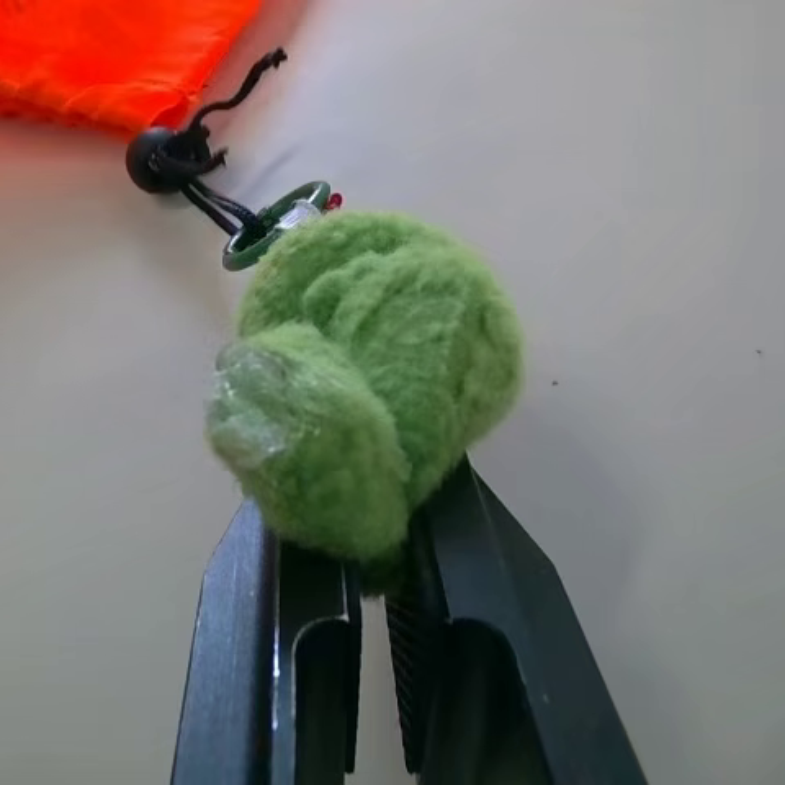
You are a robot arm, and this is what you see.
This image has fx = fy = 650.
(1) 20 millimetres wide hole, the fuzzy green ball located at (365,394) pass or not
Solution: No
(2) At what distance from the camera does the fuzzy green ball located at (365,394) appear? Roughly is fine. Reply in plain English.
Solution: It's roughly 66 millimetres from the lens.
